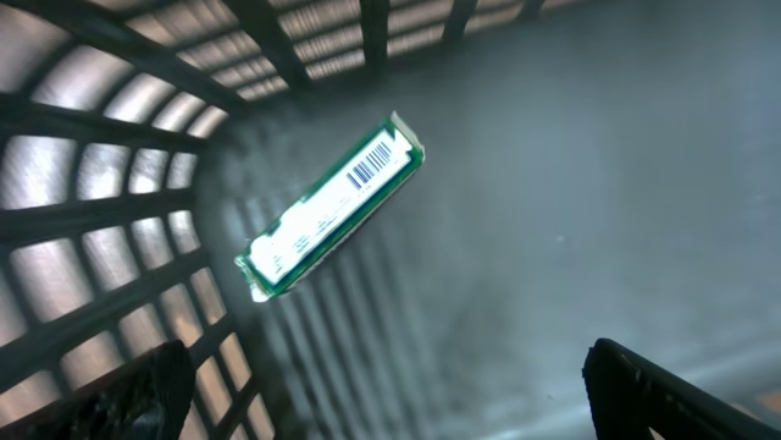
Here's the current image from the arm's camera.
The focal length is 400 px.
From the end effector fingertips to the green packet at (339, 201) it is 9.3 cm.
